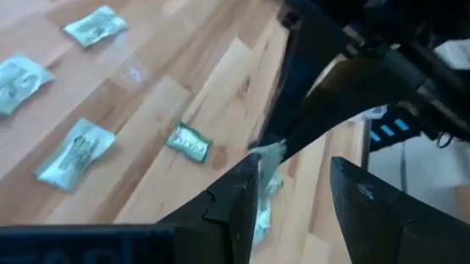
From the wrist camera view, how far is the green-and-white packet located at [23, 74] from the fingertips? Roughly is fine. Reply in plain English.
The distance separating the green-and-white packet located at [23, 74] from the fingertips is 27 cm.
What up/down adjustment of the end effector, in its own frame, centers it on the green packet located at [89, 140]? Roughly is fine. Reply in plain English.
The gripper's vertical error to the green packet located at [89, 140], expressed in its own frame, is 5 cm down.
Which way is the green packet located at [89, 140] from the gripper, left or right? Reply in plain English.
To reach the green packet located at [89, 140], the hand has to go left.
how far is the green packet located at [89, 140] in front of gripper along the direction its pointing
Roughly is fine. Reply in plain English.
The forward distance from the fingertips along the gripper's pointing direction to the green packet located at [89, 140] is 14 cm.
